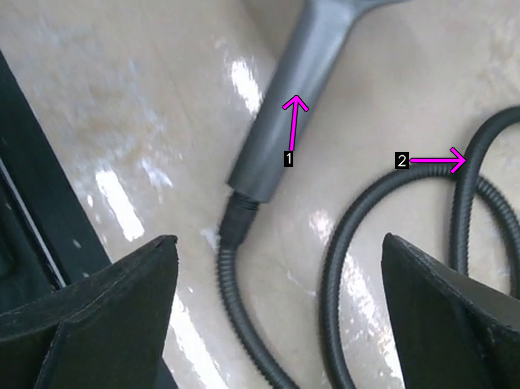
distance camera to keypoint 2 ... 30.2 cm.
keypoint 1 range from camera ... 24.6 cm.
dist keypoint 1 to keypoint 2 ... 13.9 cm.
